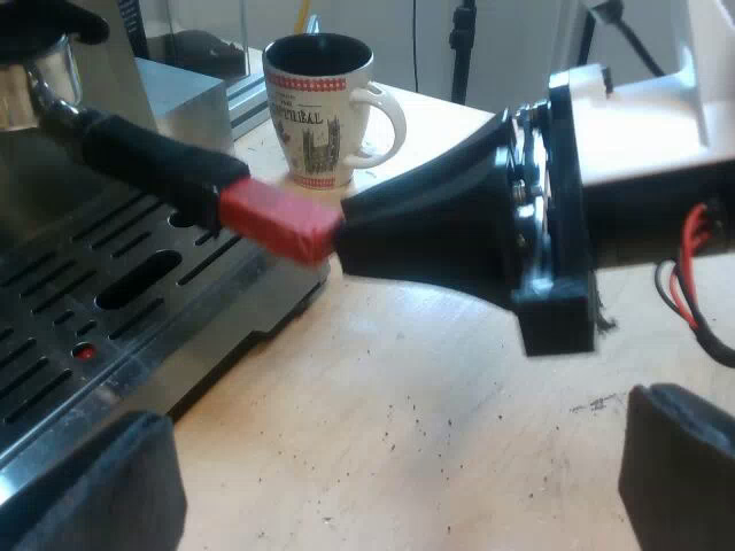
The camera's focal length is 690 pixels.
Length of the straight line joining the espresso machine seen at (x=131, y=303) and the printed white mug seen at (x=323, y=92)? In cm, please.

21.3 cm

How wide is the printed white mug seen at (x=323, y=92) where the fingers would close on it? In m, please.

0.086 m

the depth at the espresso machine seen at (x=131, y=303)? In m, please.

0.367 m

